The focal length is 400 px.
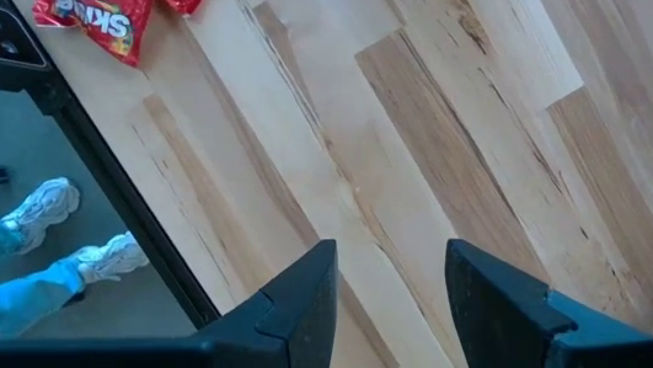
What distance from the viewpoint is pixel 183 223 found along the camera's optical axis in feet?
0.99

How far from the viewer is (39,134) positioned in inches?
45.70

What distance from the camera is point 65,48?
294 mm

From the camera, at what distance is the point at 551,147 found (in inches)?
10.83

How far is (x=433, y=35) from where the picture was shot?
0.899 feet

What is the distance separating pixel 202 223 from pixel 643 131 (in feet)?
1.08

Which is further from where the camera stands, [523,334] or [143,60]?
[143,60]

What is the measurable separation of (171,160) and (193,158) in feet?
0.05

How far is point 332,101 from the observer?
28.4 cm

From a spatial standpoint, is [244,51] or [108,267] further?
[108,267]

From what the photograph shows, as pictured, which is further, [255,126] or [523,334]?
[255,126]

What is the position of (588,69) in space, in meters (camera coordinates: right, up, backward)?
(0.187, 0.082, -0.268)

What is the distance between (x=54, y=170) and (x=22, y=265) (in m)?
0.29

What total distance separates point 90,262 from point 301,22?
1.12 m

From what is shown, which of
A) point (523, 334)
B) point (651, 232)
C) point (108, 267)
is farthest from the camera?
point (108, 267)

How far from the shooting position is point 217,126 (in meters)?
0.29

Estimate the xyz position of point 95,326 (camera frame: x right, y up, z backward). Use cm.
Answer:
(-67.2, -41.8, -121.1)

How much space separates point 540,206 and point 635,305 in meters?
0.11

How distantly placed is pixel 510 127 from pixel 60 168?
124.1 centimetres

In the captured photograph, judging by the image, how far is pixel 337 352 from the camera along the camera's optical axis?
0.995 feet

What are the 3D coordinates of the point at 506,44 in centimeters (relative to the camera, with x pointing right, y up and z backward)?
(12.7, 9.8, -27.1)

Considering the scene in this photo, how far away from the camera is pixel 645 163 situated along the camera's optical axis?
27.1cm

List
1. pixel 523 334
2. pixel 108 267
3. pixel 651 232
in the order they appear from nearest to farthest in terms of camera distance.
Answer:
pixel 523 334 → pixel 651 232 → pixel 108 267
